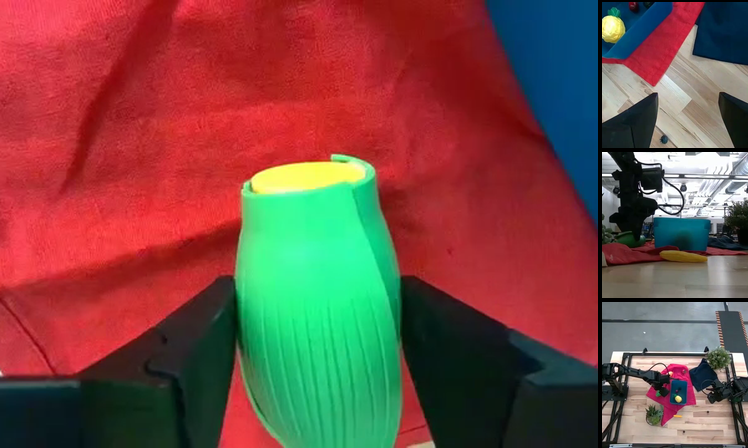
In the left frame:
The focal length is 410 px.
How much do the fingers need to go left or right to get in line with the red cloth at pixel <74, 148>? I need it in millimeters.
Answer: 68 to the left
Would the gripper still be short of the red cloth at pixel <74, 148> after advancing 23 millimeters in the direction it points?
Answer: no
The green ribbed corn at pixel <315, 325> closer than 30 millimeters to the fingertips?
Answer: yes
